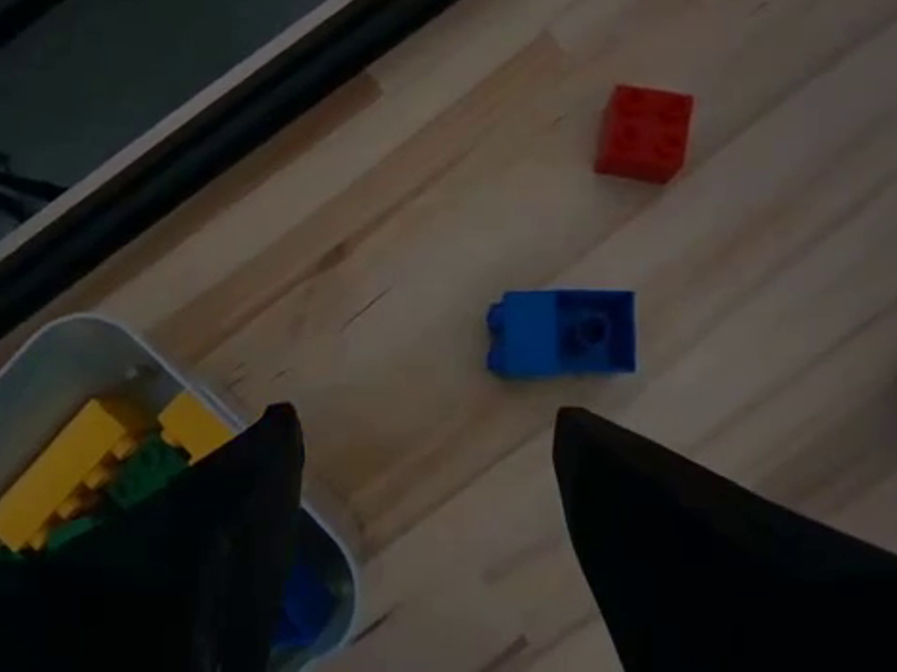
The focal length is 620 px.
If I exchange the positions of the small red brick at (646, 132) and the yellow block at (69, 471), which way does the small red brick at (646, 132) travel in this photo, right or left?
left
Someone told to hand over the left one of the small red brick at (646, 132) and the yellow block at (69, 471), as seen in this photo, gives the small red brick at (646, 132). Was that wrong?
yes
